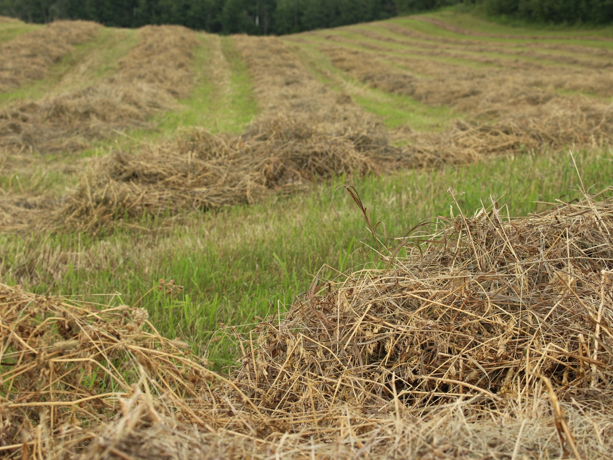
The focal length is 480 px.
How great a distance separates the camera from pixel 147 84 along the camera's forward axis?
15318mm

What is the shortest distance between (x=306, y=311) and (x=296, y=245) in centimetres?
170

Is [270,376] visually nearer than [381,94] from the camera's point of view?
Yes

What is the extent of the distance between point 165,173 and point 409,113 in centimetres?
892

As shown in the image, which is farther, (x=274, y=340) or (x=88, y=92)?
(x=88, y=92)

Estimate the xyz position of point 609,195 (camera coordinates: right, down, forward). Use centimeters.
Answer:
(270, -31, 425)

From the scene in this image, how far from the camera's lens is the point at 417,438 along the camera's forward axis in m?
1.26

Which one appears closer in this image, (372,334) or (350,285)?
(372,334)

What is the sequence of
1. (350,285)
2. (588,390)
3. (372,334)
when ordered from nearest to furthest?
(588,390) → (372,334) → (350,285)

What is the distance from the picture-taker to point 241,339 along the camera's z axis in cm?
207

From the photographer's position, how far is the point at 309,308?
6.75 feet

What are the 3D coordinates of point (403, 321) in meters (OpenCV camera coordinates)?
(0.38, 0.36, 1.89)

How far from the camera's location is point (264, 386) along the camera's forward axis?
1.82 m

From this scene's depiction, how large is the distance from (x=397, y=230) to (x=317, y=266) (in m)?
0.84

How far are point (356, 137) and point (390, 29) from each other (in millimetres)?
41965

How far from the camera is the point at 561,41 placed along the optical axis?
99.7ft

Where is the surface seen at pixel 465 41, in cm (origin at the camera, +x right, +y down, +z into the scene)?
(1192, -1408, 3576)

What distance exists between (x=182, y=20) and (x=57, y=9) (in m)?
18.1

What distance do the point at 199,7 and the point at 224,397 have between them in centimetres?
7114

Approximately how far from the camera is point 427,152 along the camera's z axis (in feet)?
22.5

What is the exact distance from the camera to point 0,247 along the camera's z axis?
391 cm

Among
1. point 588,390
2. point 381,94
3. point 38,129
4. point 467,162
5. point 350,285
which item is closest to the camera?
point 588,390

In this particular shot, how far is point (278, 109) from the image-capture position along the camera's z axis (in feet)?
37.6
